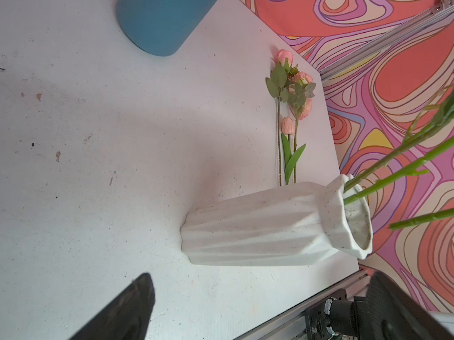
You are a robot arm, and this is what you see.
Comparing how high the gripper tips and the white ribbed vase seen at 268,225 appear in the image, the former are lower.
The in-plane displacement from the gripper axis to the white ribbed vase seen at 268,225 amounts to 0.8 cm right and 7.0 cm down.
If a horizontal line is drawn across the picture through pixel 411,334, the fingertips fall above it.
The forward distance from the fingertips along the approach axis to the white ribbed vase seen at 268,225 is 11.0 cm.
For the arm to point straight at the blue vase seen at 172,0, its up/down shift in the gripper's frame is 12.1 cm up.
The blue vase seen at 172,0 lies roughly 32.8 cm from the fingertips.
